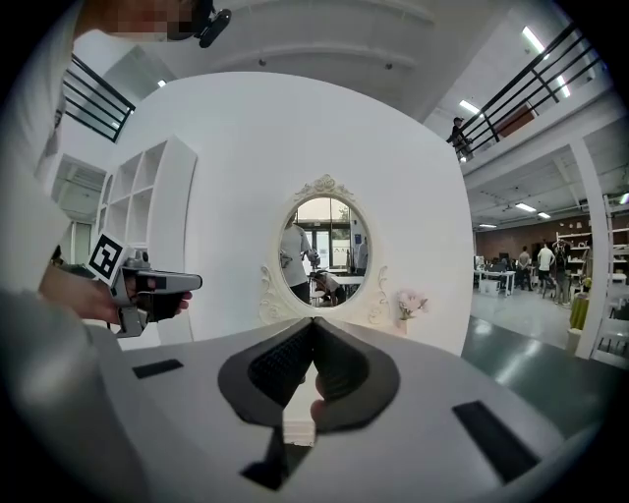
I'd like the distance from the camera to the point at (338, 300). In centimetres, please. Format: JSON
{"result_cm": 72.5}

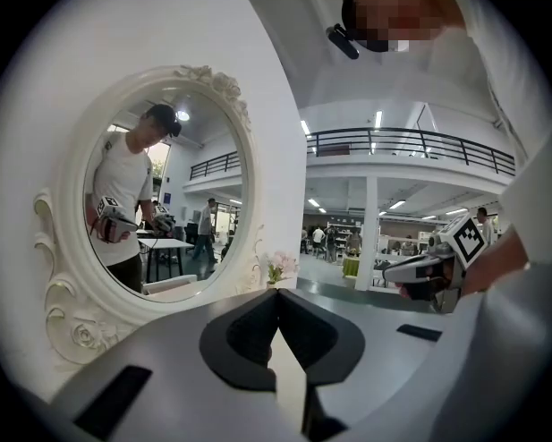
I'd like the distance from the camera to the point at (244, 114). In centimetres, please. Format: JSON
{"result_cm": 37.5}

